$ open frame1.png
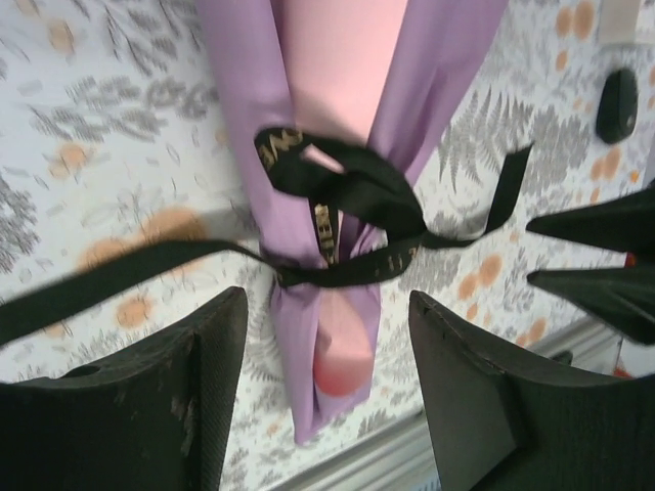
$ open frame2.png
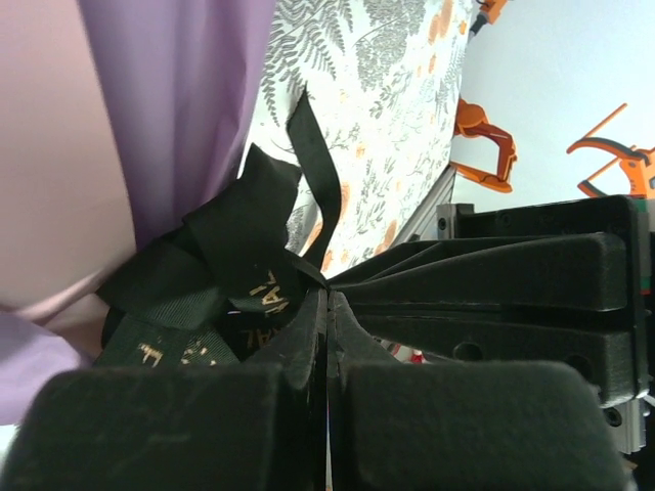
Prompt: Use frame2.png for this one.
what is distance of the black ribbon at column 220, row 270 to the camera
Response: Depth: 13.5 cm.

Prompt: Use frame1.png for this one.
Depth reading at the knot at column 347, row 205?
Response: The knot at column 347, row 205 sits about 27.0 cm away.

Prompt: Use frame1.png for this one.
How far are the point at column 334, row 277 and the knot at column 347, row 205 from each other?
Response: Close to 4.9 cm.

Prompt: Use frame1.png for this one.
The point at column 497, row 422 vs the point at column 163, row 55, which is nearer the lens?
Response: The point at column 497, row 422, I think.

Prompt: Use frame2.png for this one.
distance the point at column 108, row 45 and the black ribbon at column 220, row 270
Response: Somewhere around 7.3 cm.

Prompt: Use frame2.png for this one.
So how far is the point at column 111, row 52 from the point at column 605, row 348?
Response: ~16.0 cm

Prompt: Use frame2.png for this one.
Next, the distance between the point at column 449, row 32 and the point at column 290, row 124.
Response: Roughly 34.7 cm.

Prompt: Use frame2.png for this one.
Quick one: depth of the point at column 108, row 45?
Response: Somewhere near 10.9 cm.

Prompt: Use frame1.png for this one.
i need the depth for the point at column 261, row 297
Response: Close to 32.1 cm.

